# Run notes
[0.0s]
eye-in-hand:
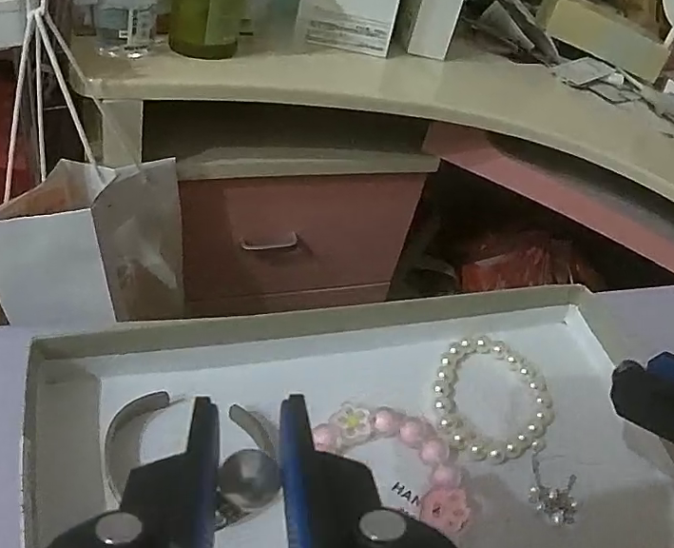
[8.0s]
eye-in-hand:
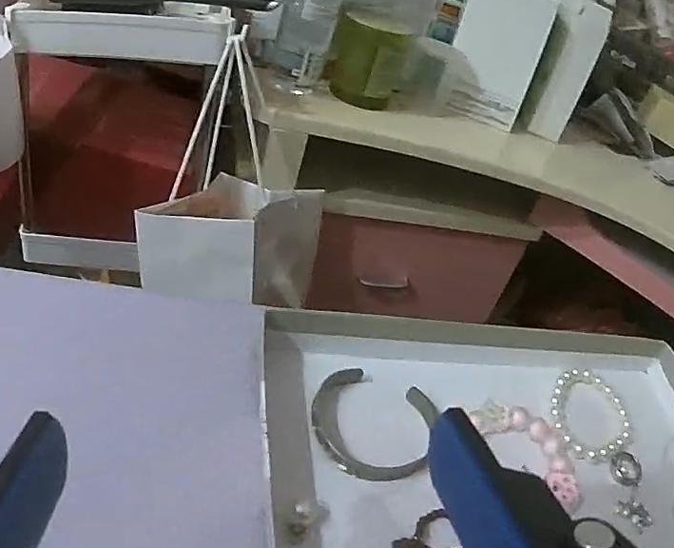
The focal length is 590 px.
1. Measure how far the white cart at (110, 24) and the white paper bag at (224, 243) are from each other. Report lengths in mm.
227
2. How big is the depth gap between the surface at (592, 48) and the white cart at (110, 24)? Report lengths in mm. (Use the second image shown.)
217
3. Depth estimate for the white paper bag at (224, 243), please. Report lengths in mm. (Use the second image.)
537
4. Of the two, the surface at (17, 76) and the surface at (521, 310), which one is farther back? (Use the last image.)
surface at (521, 310)
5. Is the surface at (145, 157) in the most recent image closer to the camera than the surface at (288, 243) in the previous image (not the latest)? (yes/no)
yes
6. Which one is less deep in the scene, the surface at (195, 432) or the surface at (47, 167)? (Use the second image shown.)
surface at (195, 432)
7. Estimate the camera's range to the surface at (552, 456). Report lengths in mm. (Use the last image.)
298
